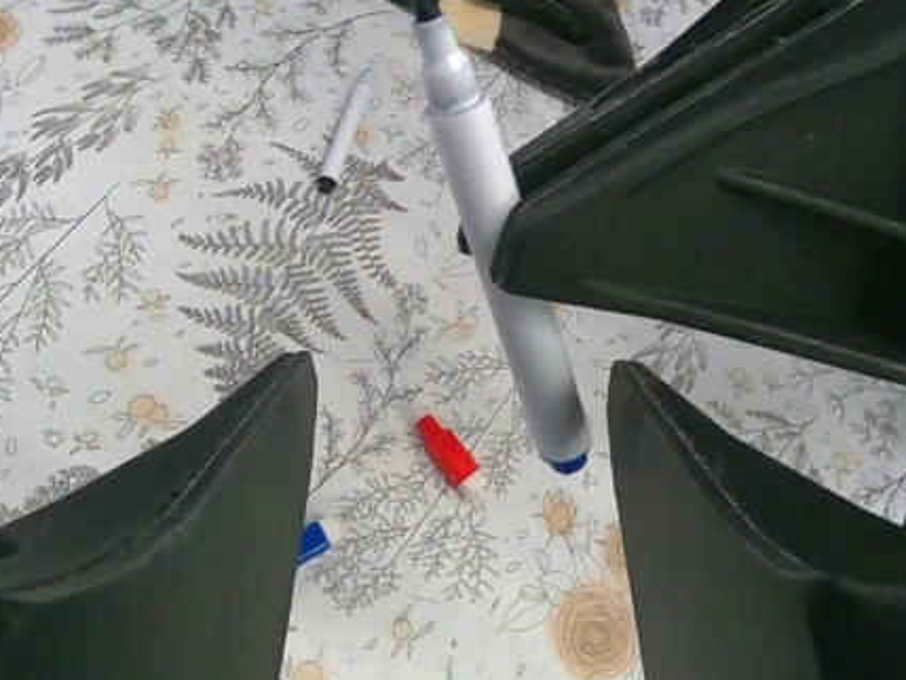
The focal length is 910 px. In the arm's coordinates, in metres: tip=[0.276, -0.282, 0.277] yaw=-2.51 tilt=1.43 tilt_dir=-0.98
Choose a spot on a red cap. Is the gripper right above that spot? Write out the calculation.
Red cap: pixel (453, 461)
Going straight down, the gripper lands at: (466, 372)
Gap right in the image: about 0.067 m
Gap up in the image: about 0.073 m, ignoring height (the point only appears below the landing spot because of the viewpoint)
Image right, in the arm's axes = (cos(yaw), sin(yaw)) = (cos(-2.51), sin(-2.51)) = (-0.807, -0.590)
Image up, in the arm's axes = (-sin(yaw), cos(yaw)) = (0.590, -0.807)
Move = gap right * image right + gap up * image up = 0.067 * (-0.807, -0.590) + 0.073 * (0.590, -0.807) = (-0.011, -0.098) m
New position = tip + move = (0.276, -0.282) + (-0.011, -0.098) = (0.265, -0.380) m
Distance to move = sqrt((-0.011)^2 + (-0.098)^2) = 0.099 m
Lined up (within 0.02 m)? 0.099 >= 0.02, so no
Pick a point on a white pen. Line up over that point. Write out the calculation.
White pen: pixel (459, 112)
Going straight down, the gripper lands at: (466, 372)
Gap right in the image: about -0.014 m
Gap up in the image: about 0.018 m
Image right, in the arm's axes = (cos(yaw), sin(yaw)) = (cos(-2.51), sin(-2.51)) = (-0.807, -0.590)
Image up, in the arm's axes = (-sin(yaw), cos(yaw)) = (0.590, -0.807)
Move = gap right * image right + gap up * image up = -0.014 * (-0.807, -0.590) + 0.018 * (0.590, -0.807) = (0.022, -0.006) m
New position = tip + move = (0.276, -0.282) + (0.022, -0.006) = (0.298, -0.288) m
Distance to move = sqrt(0.022^2 + (-0.006)^2) = 0.023 m
Lined up before moving (within 0.02 m)? 0.023 >= 0.02, so no
